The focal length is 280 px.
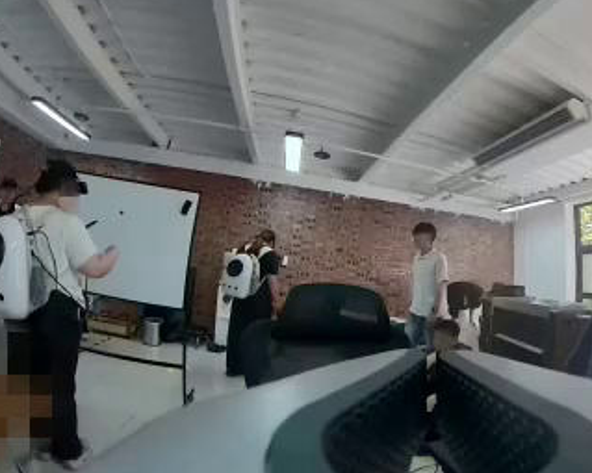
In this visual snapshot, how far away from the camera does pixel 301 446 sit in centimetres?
5.9

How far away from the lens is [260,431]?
0.067 m

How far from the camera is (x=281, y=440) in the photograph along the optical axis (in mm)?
62

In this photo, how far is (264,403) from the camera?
0.258 feet
